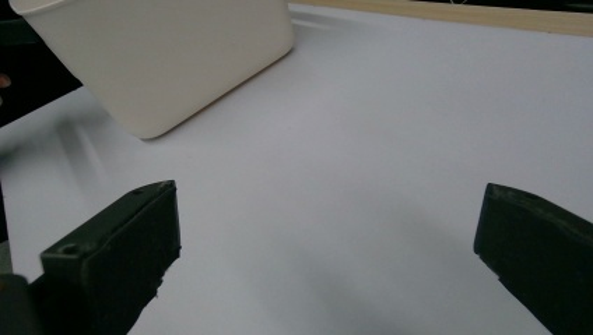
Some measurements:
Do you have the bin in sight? Yes.
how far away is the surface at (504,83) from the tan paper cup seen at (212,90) I can't see the tan paper cup here.
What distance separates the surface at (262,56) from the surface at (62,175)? A string stretched from the surface at (262,56) to the surface at (62,175) would measure 267 millimetres.
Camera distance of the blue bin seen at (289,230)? I don't see a blue bin.
